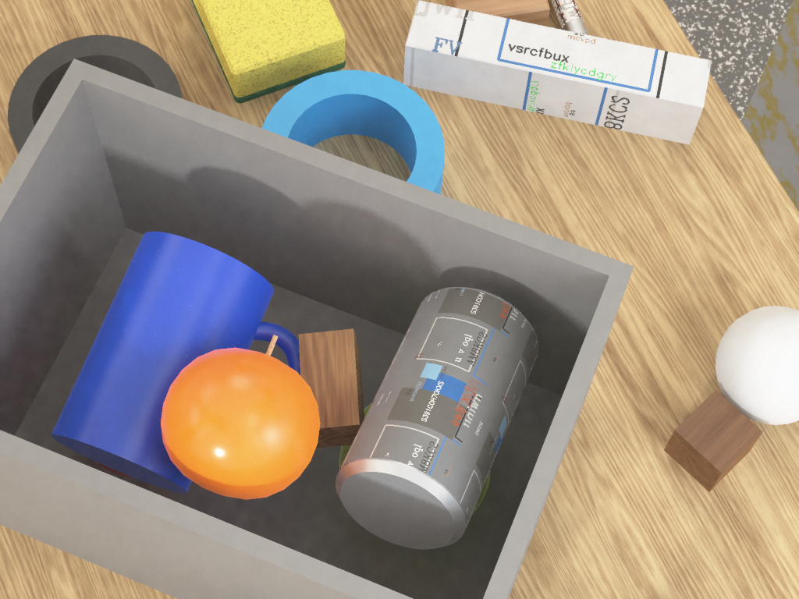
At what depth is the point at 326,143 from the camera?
39.02 inches

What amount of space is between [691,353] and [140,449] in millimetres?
343

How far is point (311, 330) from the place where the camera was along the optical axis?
93.7 centimetres

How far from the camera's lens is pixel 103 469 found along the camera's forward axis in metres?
0.900

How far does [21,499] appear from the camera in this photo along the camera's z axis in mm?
804

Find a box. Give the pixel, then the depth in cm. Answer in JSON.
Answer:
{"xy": [555, 72], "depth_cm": 96.2}

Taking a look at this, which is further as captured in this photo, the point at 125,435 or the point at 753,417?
the point at 753,417

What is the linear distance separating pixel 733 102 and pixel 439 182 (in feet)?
3.800

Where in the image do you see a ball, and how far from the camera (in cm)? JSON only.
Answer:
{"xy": [761, 365], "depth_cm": 87.2}

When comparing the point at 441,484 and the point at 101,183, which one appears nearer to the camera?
the point at 441,484

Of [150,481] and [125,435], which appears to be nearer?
[125,435]

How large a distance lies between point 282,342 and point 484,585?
17.9 centimetres

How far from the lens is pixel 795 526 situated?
0.898 metres

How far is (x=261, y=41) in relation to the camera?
0.977m

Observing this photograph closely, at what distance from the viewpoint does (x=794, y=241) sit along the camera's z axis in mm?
971

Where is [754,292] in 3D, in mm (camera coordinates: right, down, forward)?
(211, -4, 956)

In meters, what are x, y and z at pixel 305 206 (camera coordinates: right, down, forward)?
(-0.049, -0.049, 0.836)

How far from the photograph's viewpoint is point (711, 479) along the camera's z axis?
890 mm

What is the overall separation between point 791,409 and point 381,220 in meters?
0.253
